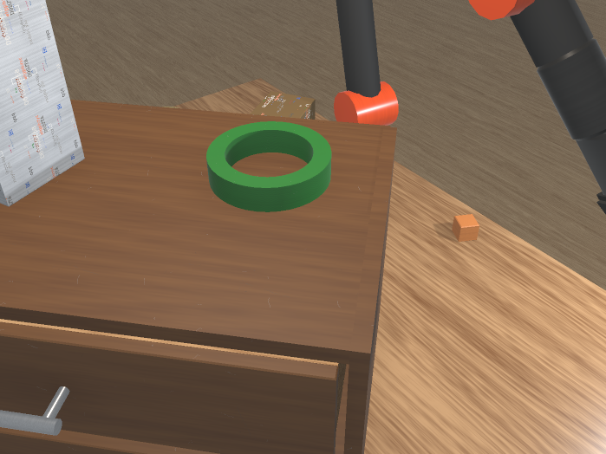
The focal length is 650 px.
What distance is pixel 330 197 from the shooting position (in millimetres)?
543

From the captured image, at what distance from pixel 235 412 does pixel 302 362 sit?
0.069 metres

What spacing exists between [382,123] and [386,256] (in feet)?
0.596

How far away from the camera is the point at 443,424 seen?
0.669 m

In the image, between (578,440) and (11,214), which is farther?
(578,440)

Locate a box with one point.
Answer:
(14,87)

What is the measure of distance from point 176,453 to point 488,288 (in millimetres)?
470

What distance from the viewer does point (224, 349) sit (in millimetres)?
570

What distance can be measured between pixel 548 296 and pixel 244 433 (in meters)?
0.495

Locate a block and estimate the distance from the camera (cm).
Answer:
(465, 228), 88.3 cm

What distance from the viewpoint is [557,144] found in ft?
8.814

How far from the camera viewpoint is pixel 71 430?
507 mm

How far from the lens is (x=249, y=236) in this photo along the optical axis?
504mm

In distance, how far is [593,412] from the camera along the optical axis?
2.226ft

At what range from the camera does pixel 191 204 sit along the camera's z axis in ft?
1.761

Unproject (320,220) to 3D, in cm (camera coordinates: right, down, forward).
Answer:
(1.4, -0.5, 51.9)

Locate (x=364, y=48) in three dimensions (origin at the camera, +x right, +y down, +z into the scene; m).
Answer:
(0.079, -0.230, 0.832)
